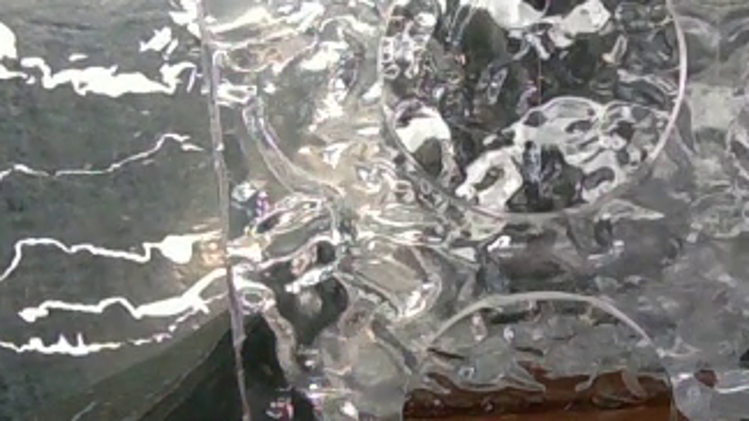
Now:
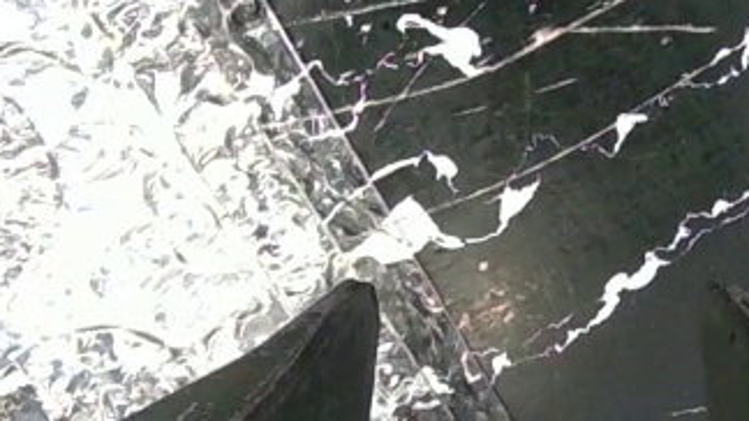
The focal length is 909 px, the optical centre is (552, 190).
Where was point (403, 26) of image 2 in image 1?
out of view
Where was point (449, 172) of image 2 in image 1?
out of view
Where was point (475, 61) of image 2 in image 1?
out of view
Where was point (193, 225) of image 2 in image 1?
out of view
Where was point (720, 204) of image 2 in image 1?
out of view
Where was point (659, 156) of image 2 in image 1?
out of view
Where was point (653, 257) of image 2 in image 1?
out of view
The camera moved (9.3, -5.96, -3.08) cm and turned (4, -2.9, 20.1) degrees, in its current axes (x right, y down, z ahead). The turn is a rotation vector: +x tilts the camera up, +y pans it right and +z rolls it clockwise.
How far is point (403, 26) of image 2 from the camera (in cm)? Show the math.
In image 1: out of view, so can't triangulate
Depth ≈ 21.2 cm
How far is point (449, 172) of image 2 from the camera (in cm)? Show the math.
In image 1: out of view, so can't triangulate
Depth ≈ 22.5 cm
